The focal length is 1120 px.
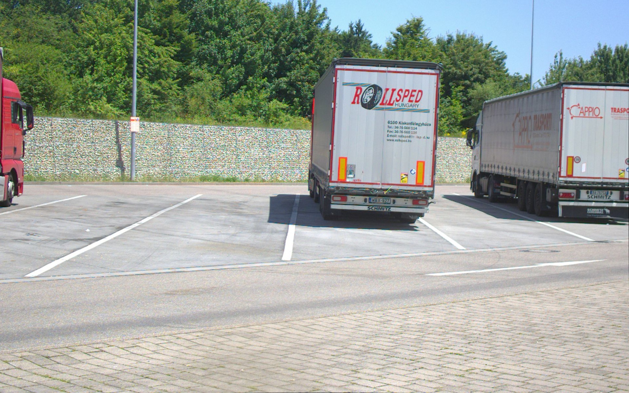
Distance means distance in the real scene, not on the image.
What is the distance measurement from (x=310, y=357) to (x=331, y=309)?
145 inches

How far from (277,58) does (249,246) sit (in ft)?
124

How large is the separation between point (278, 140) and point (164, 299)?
41.8 metres

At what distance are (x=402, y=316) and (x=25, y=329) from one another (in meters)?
3.48

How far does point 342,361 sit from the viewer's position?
8200mm

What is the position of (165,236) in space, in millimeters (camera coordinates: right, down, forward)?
(-2953, 877, 22551)

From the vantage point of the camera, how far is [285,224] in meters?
27.0

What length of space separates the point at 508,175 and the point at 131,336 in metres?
34.1

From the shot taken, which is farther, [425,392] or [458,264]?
[458,264]

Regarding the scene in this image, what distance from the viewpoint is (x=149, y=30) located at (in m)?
52.2

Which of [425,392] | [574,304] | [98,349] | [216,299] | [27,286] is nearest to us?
[425,392]

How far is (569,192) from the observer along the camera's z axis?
32.1 metres

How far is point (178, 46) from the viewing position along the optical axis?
53.9m

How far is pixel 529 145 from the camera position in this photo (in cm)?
3763

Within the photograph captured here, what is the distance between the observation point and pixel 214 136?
2043 inches

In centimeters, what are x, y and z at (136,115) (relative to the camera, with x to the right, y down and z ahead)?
(-805, -352, 5143)

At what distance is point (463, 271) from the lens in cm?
1728

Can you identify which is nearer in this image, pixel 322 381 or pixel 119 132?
pixel 322 381

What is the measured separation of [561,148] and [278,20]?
28.9 metres

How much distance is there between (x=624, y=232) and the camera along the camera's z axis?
95.6 ft

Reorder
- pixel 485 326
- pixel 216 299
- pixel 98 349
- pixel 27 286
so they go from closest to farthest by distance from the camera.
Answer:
pixel 98 349 < pixel 485 326 < pixel 216 299 < pixel 27 286

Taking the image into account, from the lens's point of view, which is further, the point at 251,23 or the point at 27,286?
the point at 251,23

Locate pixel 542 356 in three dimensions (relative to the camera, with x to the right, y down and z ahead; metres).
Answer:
(1.79, 1.27, 8.75)
